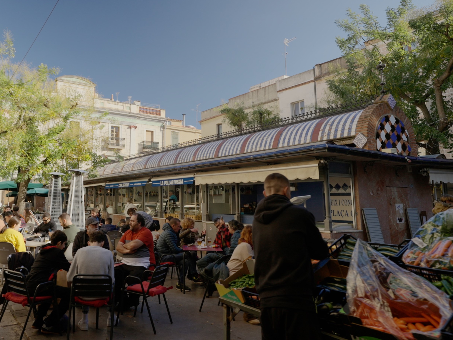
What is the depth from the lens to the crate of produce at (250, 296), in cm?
310.5
